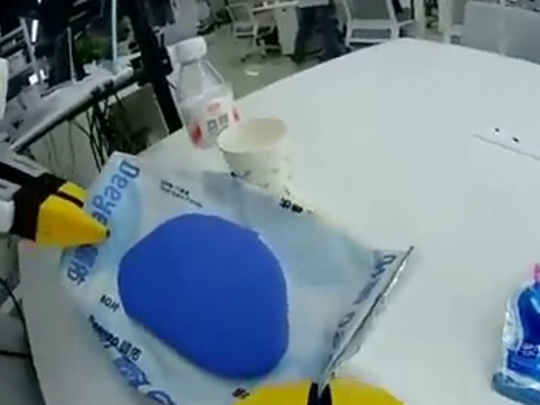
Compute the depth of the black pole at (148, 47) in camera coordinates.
59.1 cm
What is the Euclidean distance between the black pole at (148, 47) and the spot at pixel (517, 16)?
105.2 cm
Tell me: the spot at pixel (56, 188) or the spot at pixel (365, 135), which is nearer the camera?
the spot at pixel (56, 188)
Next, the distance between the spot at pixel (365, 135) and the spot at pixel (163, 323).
35.8 cm
